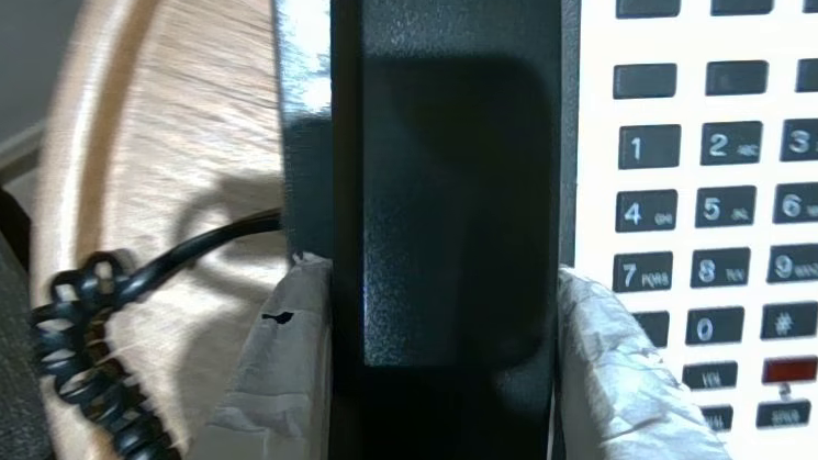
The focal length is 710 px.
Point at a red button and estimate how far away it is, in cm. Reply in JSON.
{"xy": [795, 369], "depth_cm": 18.5}
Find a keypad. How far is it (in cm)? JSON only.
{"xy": [643, 206], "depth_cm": 17.1}
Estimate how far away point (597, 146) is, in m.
0.17
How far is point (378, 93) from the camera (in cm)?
9.3
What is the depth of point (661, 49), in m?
0.16
